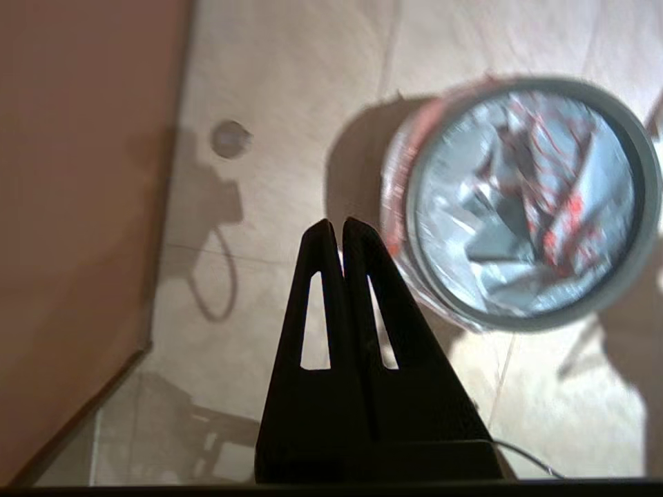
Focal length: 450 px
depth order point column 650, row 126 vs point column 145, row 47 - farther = point column 650, row 126
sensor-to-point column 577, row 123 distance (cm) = 48.6
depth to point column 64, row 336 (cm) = 43.4
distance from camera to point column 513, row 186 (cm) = 57.8
